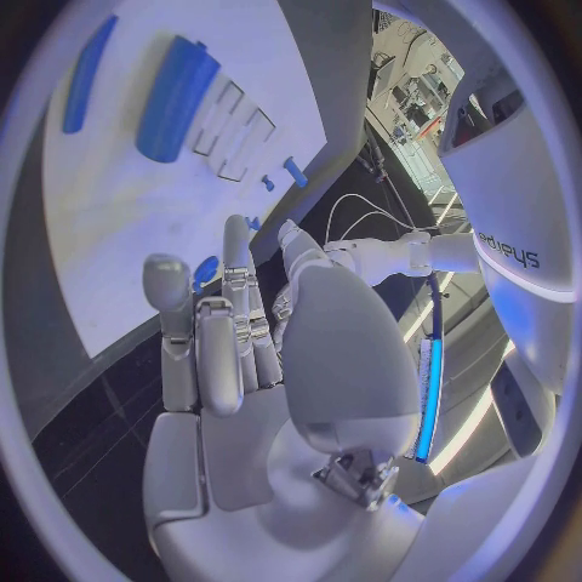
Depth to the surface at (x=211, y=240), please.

26.1 cm.

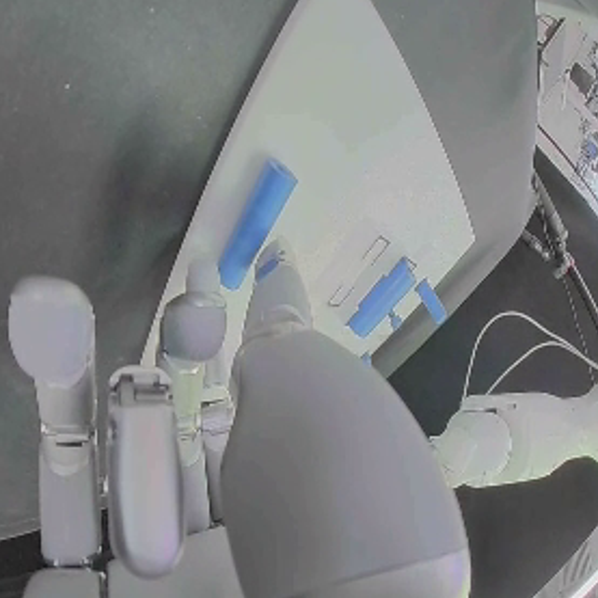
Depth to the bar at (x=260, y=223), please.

11.8 cm.

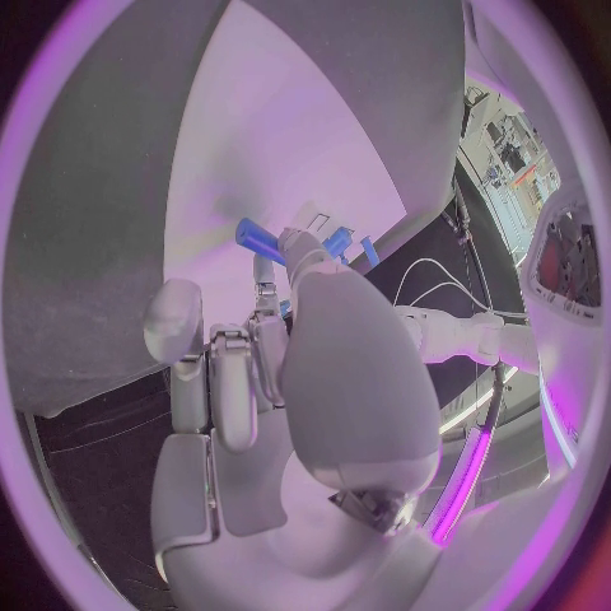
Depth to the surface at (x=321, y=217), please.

15.2 cm.

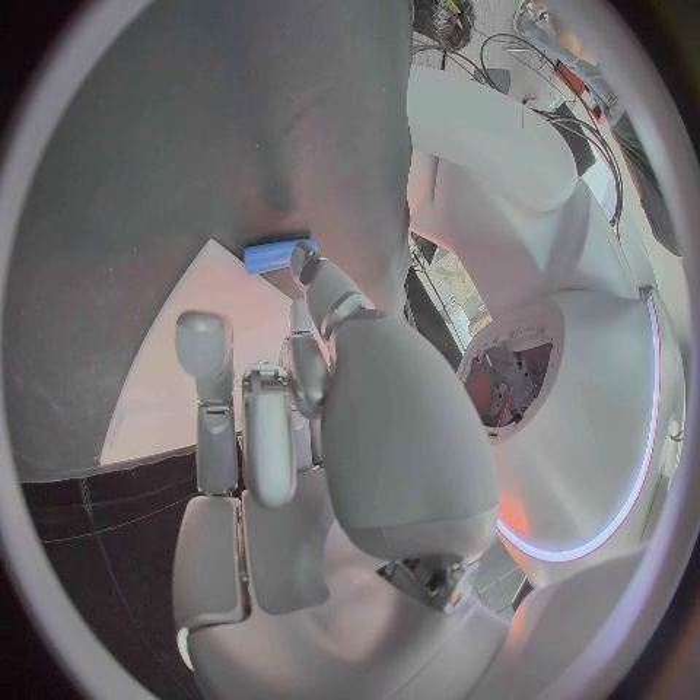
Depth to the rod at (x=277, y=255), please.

11.8 cm.

